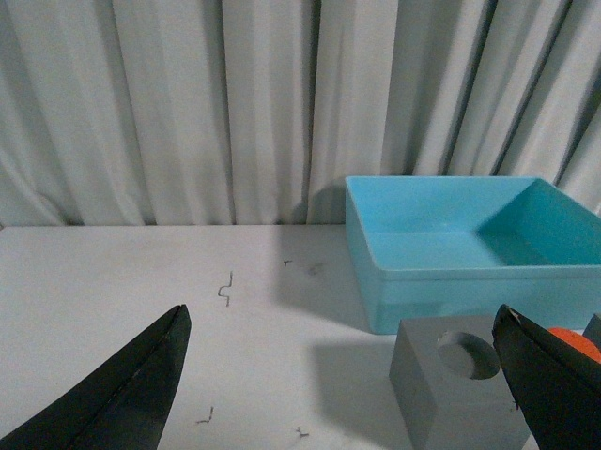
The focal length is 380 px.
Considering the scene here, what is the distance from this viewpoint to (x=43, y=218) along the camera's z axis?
2.032 ft

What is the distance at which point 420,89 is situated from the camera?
0.544 m

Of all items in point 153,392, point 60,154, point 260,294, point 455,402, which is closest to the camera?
point 153,392

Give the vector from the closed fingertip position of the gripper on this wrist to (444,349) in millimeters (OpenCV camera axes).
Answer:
(119, 84, 229)

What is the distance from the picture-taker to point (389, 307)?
40.8cm

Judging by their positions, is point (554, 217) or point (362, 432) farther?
point (554, 217)

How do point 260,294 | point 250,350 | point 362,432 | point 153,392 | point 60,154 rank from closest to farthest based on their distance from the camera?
point 153,392 < point 362,432 < point 250,350 < point 260,294 < point 60,154

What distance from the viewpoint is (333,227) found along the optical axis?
64.2 centimetres

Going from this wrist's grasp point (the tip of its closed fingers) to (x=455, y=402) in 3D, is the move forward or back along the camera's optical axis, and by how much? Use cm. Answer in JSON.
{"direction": "forward", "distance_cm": 17.0}

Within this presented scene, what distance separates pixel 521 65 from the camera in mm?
507

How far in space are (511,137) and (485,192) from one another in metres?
0.096

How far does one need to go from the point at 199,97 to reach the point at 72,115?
17.7 cm

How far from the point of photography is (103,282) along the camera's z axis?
1.675 feet

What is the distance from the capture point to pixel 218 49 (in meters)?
0.487

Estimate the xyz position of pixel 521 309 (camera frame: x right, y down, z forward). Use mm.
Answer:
(248, 89, 418)

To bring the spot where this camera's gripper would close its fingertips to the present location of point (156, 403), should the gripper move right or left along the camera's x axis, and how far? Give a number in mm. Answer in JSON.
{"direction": "left", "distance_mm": 41}

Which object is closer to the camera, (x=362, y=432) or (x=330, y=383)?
(x=362, y=432)

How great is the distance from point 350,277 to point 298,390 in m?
0.194

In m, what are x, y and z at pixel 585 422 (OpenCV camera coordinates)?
(0.055, 0.037, 0.072)

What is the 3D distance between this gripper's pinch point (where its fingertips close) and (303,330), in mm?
355

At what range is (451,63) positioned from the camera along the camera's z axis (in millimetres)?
507

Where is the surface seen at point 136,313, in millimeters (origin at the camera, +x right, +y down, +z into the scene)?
(-203, 103, 462)

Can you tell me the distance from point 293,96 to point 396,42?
6.11 inches

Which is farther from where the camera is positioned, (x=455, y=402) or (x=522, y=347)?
(x=455, y=402)

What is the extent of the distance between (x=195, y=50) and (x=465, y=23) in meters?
0.350

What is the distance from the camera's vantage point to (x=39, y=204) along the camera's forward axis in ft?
1.974

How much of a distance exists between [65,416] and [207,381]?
1.139 feet
